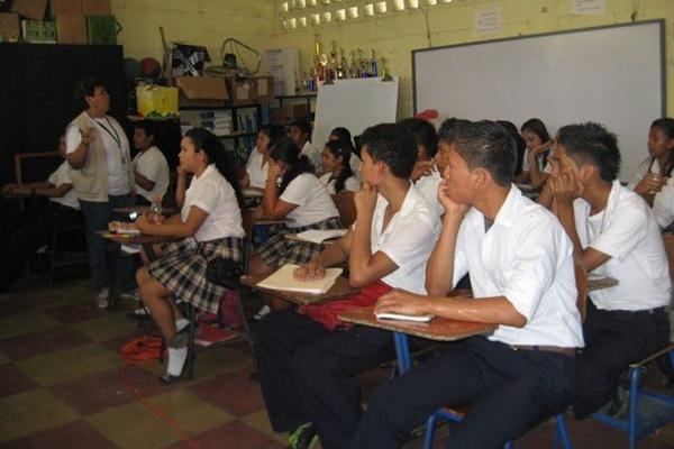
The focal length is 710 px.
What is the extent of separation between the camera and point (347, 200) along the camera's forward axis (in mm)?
4477

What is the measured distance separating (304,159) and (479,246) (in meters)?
2.40

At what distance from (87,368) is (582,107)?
13.8 feet

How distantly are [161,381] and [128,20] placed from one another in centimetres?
508

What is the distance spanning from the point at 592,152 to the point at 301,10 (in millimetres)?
6301

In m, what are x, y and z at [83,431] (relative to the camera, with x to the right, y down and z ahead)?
(-1.12, 0.92, 3.16)

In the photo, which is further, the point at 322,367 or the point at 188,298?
the point at 188,298

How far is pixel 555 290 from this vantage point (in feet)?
6.72

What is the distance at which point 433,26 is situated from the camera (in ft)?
22.2

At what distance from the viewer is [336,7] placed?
25.4ft

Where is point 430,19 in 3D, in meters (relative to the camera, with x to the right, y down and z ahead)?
(0.89, -1.95, 6.79)

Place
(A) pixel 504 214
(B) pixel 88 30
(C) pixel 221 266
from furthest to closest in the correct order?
(B) pixel 88 30, (C) pixel 221 266, (A) pixel 504 214

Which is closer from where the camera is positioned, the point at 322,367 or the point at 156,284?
the point at 322,367

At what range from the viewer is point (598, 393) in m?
2.22

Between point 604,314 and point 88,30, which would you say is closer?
point 604,314

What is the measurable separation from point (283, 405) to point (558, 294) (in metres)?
1.29

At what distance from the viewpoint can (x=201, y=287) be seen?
11.8 feet

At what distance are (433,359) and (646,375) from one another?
1.76 m

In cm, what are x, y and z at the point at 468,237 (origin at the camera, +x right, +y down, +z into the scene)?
(42, 4, 227)

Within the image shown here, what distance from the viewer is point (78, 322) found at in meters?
4.82

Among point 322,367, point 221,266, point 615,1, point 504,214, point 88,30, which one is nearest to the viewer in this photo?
point 504,214

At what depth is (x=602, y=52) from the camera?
18.3 ft

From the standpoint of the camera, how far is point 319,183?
441cm
